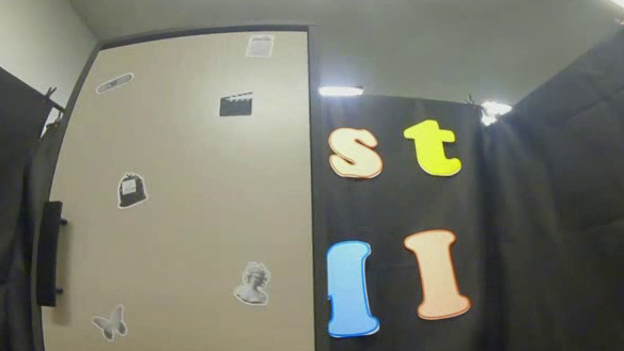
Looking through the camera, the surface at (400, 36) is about 2219 mm away.
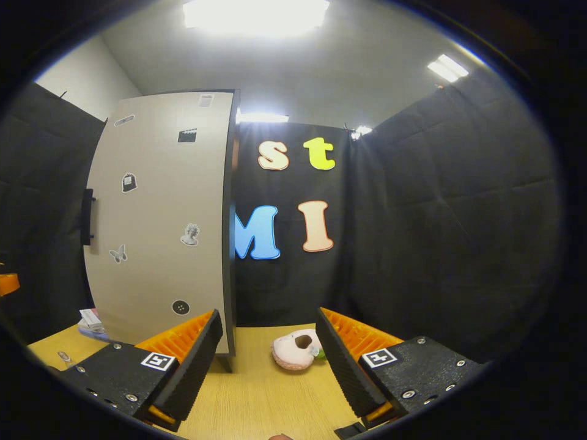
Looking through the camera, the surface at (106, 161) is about 228 mm away.
